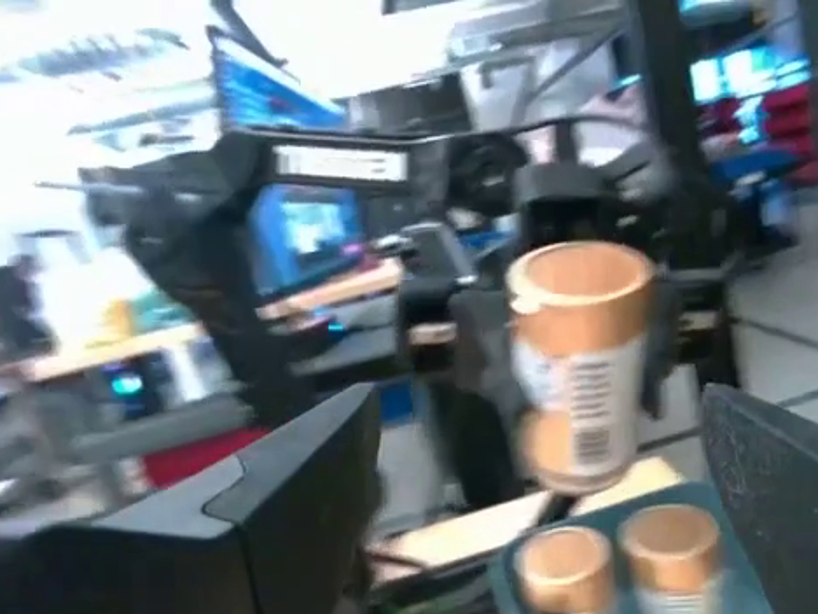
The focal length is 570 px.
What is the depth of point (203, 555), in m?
0.053
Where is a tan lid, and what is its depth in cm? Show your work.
Pixel: (670, 534)
Endpoints: (624, 549), (717, 549)
Span in the image = 717 - 624 = 93 px
Real span ≈ 5.7 cm
Distance from the camera = focal length * real span / span in the image = 570 * 5.7 / 93 = 34.9 cm
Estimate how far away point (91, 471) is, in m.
2.071
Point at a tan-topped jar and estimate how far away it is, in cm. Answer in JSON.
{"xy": [581, 280], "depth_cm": 24.9}
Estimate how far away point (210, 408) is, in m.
2.129
